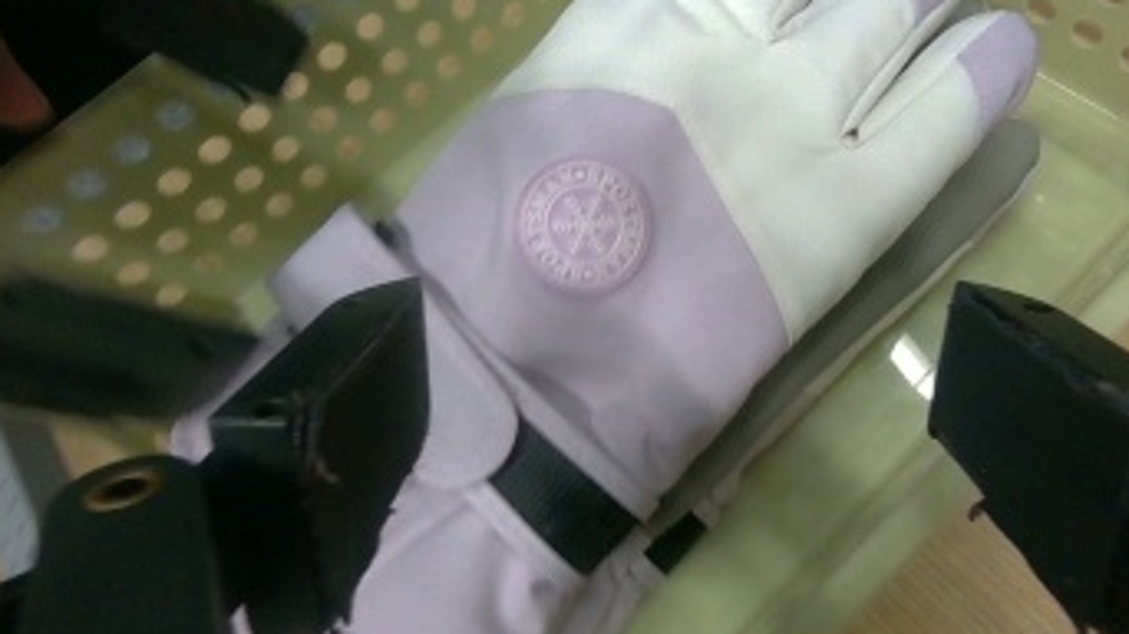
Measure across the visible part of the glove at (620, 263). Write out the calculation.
Real size ~ 8.9 cm
Endpoints: (467, 133), (756, 379)
Size in the image = sqrt((756 - 467)**2 + (379 - 133)**2) = 380 px
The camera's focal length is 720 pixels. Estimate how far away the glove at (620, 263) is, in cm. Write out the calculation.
Depth = focal length * real size / size in the image = 720 * 8.9 / 380 = 16.9 cm
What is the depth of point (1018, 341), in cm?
7.8
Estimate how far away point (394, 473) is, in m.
0.095
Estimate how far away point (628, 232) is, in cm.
15.7
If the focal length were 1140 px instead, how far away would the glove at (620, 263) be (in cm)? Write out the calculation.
Depth = focal length * real size / size in the image = 1140 * 8.9 / 380 = 26.7 cm
